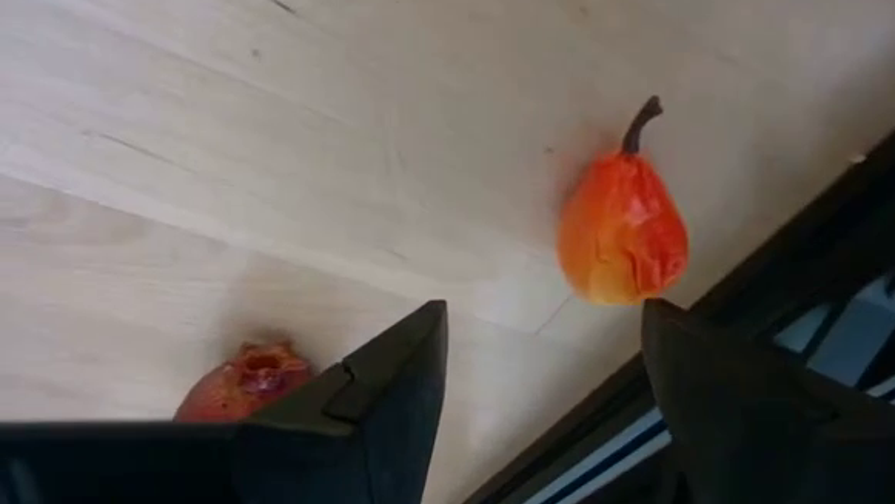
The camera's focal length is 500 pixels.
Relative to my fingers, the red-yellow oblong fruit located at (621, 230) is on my right.
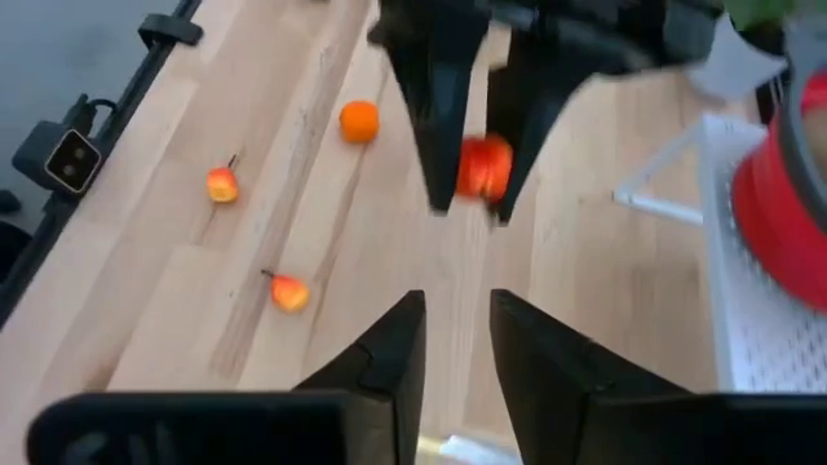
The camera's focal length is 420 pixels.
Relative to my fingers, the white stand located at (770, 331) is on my right.
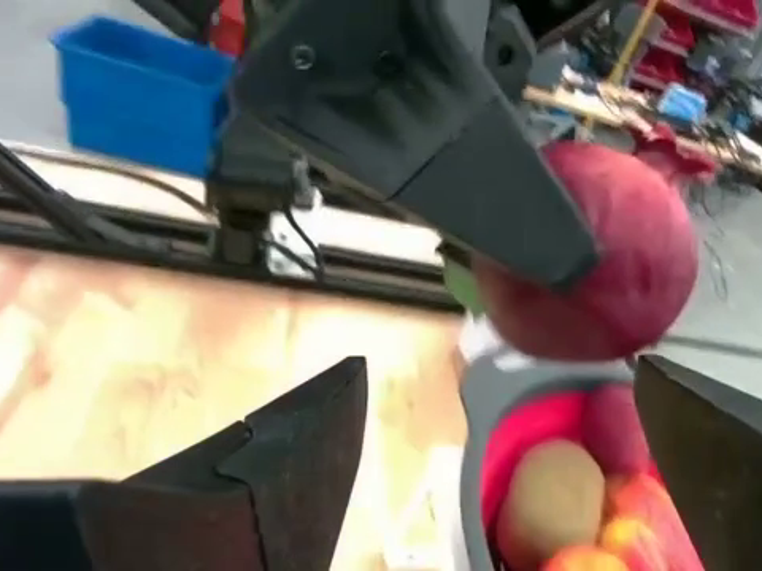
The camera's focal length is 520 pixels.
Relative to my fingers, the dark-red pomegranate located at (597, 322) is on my right.
